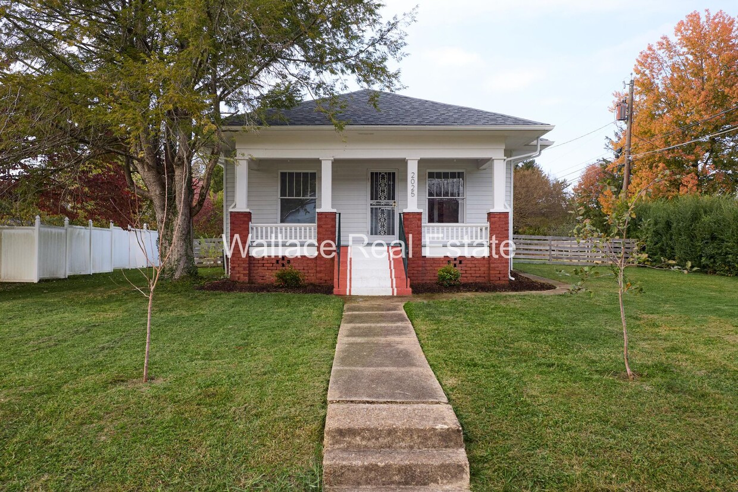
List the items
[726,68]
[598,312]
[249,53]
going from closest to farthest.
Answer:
[598,312] → [249,53] → [726,68]

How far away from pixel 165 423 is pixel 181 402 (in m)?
0.34

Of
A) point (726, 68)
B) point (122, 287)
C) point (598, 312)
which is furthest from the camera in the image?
point (726, 68)

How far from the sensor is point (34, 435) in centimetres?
291

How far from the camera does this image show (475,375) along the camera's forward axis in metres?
4.02

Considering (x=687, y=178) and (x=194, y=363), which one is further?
(x=687, y=178)

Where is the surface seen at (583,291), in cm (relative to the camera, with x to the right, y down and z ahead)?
(475, 100, 935)

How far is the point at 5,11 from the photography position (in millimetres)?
7633

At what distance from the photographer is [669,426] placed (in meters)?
3.05

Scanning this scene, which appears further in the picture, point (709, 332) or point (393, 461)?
point (709, 332)

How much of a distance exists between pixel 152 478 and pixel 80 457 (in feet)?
1.92

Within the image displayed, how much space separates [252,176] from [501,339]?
8899 millimetres

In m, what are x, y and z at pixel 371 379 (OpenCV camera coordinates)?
(0.02, 1.20, 3.79)

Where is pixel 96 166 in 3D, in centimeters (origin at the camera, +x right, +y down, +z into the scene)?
(-680, -197, 1052)

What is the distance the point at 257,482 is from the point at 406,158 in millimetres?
8915

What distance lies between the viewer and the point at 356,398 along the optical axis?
11.0 feet

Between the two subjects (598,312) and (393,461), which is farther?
(598,312)

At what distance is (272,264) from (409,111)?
5.57 metres

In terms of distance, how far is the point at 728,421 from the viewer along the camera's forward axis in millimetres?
3145

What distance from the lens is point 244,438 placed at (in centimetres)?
289

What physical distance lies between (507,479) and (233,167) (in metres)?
11.3

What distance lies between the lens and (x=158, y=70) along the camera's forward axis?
7.30 metres

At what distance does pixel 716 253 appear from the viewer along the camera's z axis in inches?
585
